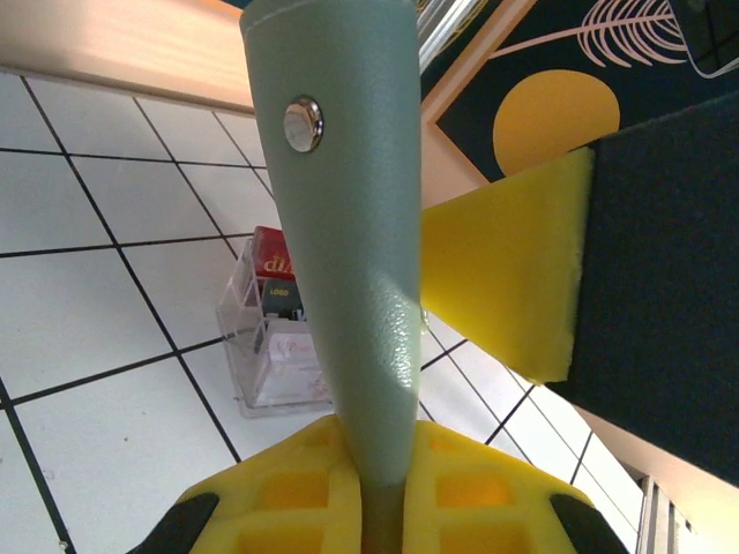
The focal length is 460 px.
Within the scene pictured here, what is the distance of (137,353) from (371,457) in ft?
0.917

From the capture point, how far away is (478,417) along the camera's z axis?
0.493m

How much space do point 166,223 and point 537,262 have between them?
38.6cm

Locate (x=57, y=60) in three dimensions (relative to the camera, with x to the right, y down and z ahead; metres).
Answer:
(-0.301, -0.213, 0.439)

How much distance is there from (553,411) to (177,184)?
53.4 cm

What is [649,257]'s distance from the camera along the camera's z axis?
0.059 metres

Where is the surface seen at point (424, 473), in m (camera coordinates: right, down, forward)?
(0.009, 0.030, 0.070)

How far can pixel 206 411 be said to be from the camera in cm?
30.6

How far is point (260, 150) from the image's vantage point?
1.874ft

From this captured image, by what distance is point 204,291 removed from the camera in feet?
1.222

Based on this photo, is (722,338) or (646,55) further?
(646,55)

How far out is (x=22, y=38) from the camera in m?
0.410

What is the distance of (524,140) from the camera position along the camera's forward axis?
0.699m

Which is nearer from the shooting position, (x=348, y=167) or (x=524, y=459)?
(x=348, y=167)

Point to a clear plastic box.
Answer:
[271, 347]

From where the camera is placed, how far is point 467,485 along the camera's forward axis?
0.071 metres

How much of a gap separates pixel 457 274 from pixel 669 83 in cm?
68.7

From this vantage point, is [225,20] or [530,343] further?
[225,20]
